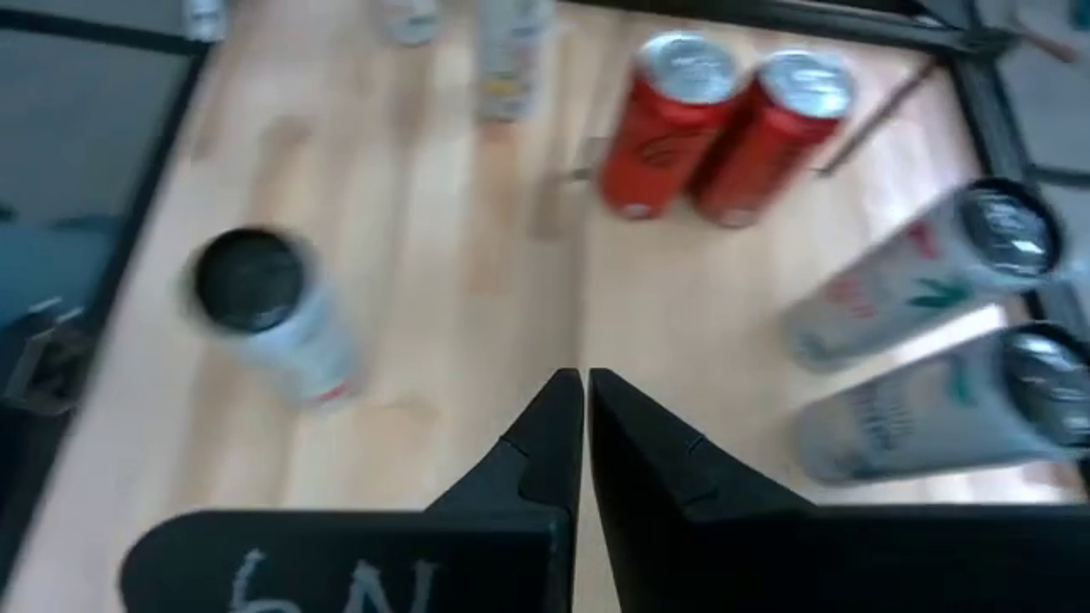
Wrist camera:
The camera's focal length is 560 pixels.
If this picture were rotated 90 degrees clockwise, which of the silver can at (975,254) or the dark-lidded can at (985,406) would be further left?
A) the dark-lidded can
B) the silver can
A)
To drag the dark-lidded can at (985,406) away from the centre of the photo, which way should it be pulled, left or right?
A) left
B) right
B)
Does dragging the silver can at (975,254) rightward take it away from the middle of the image?
A) yes
B) no
A)
